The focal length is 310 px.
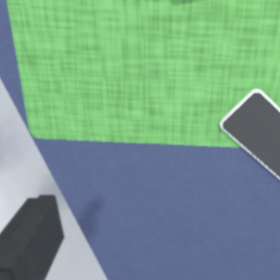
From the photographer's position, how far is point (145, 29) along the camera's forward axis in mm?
368

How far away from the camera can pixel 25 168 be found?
1502mm

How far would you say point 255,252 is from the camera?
1.627 ft

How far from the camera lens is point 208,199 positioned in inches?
18.22

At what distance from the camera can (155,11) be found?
357 millimetres

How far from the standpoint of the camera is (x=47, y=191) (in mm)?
1547

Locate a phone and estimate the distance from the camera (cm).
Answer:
(272, 137), 39.5 cm

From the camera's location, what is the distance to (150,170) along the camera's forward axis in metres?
0.45

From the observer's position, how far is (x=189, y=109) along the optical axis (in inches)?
15.89
